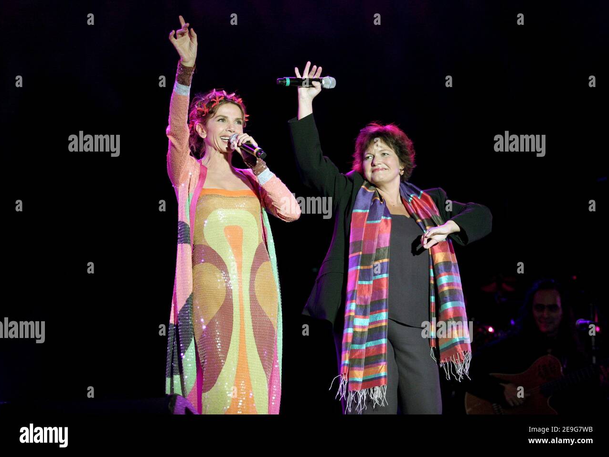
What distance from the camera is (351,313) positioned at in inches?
122

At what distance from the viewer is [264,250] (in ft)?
10.1

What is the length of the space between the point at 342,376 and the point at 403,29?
2158 millimetres

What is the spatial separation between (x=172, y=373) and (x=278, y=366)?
414 millimetres

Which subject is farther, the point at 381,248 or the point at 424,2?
the point at 424,2

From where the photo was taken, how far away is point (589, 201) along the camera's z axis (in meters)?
4.55

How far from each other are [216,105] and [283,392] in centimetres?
181

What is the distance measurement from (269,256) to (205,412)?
67 centimetres

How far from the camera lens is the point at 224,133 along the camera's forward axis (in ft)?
10.6

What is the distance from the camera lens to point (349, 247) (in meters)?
3.22

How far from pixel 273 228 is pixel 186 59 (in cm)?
149

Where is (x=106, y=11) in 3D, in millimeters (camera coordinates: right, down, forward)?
(-1087, -1187, 4178)

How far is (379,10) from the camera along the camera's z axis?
430cm

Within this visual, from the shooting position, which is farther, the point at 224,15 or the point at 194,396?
the point at 224,15

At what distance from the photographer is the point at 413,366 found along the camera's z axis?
3056 mm

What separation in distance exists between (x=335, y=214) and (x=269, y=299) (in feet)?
1.88

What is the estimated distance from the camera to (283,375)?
169 inches

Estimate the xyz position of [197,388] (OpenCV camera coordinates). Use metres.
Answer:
(-0.41, 0.61, 2.91)

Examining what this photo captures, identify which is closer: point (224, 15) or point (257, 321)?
point (257, 321)

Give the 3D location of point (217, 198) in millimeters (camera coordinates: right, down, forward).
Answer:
(-352, -120, 3069)

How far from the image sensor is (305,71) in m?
3.31
